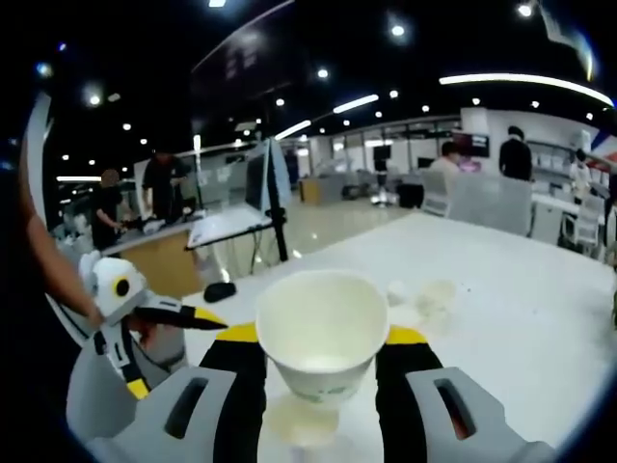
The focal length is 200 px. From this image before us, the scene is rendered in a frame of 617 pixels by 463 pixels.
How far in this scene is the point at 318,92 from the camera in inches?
139.48

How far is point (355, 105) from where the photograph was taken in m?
3.926

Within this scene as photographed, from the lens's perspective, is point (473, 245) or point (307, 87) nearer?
point (473, 245)

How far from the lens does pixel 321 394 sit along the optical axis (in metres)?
0.081

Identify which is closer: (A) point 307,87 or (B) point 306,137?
(A) point 307,87

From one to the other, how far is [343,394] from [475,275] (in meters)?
0.557

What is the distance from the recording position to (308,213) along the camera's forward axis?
15.204 ft

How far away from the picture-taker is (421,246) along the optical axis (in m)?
0.674

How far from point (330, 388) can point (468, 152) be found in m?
3.053

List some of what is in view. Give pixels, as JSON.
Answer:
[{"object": "lifted cup", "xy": [323, 333]}, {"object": "pale cup", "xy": [301, 421]}]

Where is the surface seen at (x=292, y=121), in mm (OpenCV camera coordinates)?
(-707, -3139, 5002)

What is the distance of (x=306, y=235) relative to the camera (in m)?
3.295

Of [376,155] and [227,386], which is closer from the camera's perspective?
[227,386]

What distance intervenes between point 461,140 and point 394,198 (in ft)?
8.648

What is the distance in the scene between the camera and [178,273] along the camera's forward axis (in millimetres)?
1514

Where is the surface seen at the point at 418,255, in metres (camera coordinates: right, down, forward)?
(0.331, 0.067, 0.613)

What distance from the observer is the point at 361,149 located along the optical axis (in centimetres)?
494.9

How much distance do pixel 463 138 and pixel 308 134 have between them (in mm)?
4223
